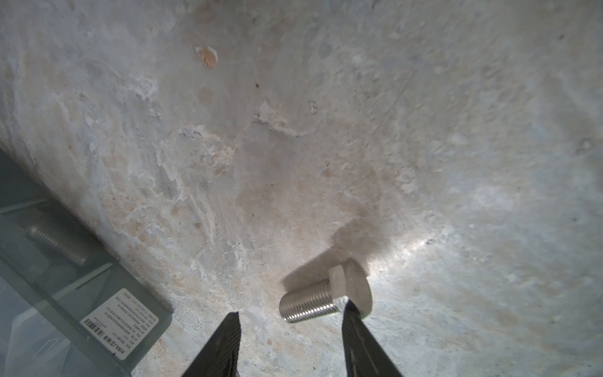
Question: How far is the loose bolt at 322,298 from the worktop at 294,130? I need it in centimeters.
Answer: 7.9

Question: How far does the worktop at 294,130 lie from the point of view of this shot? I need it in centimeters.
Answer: 9.8

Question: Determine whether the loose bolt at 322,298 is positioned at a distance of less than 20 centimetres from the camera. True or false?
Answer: True.

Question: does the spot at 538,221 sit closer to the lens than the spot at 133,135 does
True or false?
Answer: True.

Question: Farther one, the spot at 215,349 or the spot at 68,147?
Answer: spot at 68,147

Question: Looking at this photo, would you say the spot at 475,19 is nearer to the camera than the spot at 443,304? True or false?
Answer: True.

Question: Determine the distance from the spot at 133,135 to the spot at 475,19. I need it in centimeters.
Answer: 16.4

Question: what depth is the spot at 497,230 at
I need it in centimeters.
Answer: 8.8

